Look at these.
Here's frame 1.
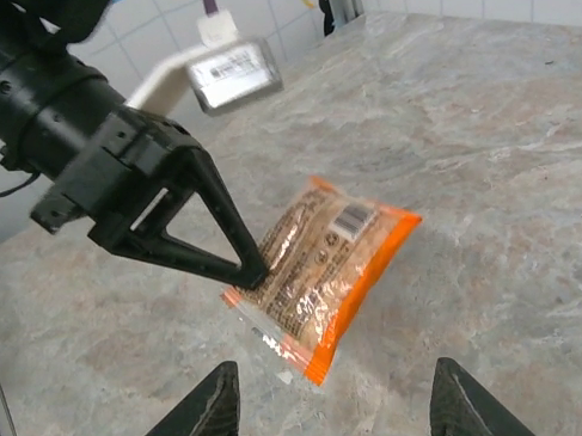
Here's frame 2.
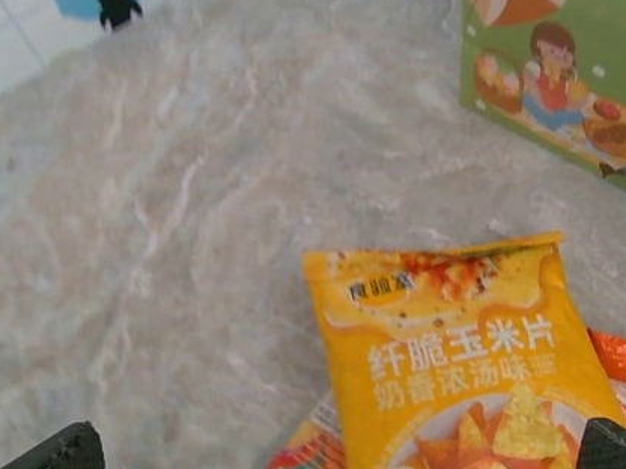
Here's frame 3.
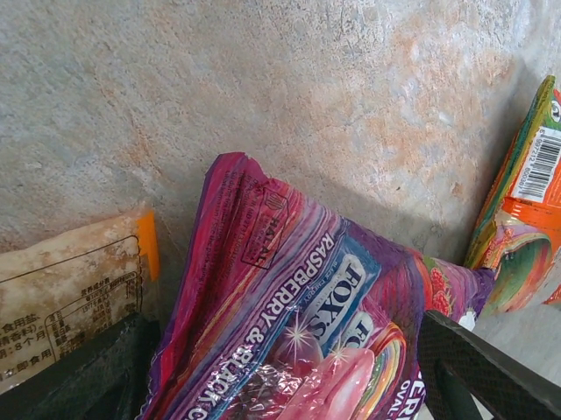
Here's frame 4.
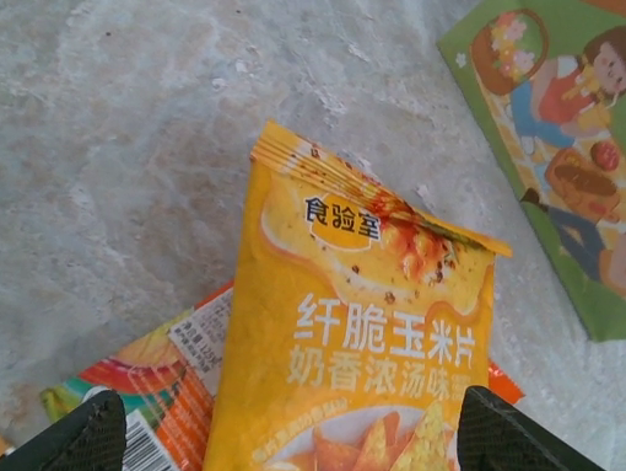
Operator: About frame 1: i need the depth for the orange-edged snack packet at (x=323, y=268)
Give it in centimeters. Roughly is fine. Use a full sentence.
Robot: The orange-edged snack packet at (x=323, y=268) appears at a camera distance of 24 cm.
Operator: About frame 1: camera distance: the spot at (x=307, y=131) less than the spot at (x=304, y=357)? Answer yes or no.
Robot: No.
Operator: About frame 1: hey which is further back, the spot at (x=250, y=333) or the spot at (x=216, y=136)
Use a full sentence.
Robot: When the spot at (x=250, y=333) and the spot at (x=216, y=136) are compared by camera distance, the farther is the spot at (x=216, y=136).
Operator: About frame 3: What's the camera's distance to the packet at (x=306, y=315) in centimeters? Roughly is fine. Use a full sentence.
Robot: The range from the camera to the packet at (x=306, y=315) is 9 cm.
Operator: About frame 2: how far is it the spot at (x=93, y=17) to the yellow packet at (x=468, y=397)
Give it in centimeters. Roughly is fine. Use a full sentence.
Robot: The estimated distance from the yellow packet at (x=468, y=397) to the spot at (x=93, y=17) is 49 cm.
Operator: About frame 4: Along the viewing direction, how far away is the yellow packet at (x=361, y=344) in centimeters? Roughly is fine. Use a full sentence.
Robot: The camera is separated from the yellow packet at (x=361, y=344) by 17 cm.
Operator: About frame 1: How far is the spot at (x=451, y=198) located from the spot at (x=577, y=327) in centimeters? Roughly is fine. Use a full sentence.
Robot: The spot at (x=451, y=198) and the spot at (x=577, y=327) sit about 15 cm from each other.
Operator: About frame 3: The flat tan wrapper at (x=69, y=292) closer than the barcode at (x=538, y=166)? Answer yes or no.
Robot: Yes.
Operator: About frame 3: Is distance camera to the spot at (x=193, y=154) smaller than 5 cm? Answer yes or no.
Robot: No.
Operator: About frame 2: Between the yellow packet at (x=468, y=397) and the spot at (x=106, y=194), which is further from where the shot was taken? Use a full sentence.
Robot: Between the spot at (x=106, y=194) and the yellow packet at (x=468, y=397), the greater distance from the camera belongs to the spot at (x=106, y=194).
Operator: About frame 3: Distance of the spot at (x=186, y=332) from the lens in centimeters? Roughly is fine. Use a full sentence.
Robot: The spot at (x=186, y=332) lies at roughly 8 cm from the camera.
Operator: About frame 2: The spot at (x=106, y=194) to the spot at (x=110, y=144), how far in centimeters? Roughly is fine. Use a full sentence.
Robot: As the crow flies, the spot at (x=106, y=194) to the spot at (x=110, y=144) is 5 cm.
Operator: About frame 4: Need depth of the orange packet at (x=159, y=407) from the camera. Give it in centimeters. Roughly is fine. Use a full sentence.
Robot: The image puts the orange packet at (x=159, y=407) at a depth of 16 cm.
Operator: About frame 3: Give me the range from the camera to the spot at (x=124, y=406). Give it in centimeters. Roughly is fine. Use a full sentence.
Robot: The spot at (x=124, y=406) sits 8 cm from the camera.
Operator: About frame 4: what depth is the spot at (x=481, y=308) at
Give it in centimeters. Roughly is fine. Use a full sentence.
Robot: The range from the camera to the spot at (x=481, y=308) is 21 cm.
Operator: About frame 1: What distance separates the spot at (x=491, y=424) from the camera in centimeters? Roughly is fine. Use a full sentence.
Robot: The range from the camera to the spot at (x=491, y=424) is 6 cm.
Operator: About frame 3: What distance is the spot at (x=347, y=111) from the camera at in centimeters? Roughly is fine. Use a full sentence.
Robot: The camera is separated from the spot at (x=347, y=111) by 12 cm.
